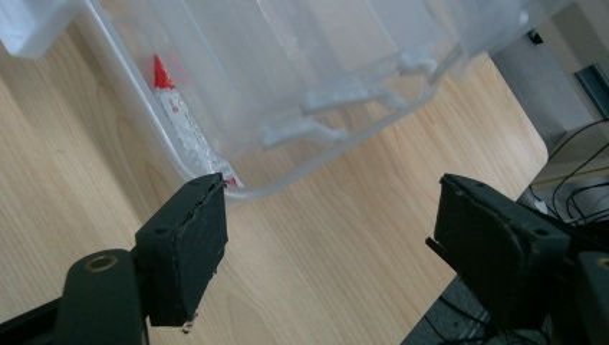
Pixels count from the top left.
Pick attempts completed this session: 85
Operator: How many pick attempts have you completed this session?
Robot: I have completed 85 pick attempts this session.
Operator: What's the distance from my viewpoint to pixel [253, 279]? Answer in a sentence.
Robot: Its depth is about 23cm.
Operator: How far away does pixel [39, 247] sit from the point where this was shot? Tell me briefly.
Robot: Roughly 18cm from the viewpoint.
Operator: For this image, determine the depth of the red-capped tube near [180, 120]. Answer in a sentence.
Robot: It's roughly 21cm from the lens.
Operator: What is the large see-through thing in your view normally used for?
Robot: Storing and holding items
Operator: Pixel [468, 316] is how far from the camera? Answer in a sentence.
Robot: The depth is 114cm.
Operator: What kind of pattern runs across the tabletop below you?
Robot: Light wood grain
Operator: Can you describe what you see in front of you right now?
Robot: I'm looking down at a table with a clear plastic container on it, and a small white and red tube is lying inside. My two dark gripper fingers are open at the lower left and right. Past the table's edge on the right, there are some black cables.
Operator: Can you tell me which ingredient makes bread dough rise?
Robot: Yeast
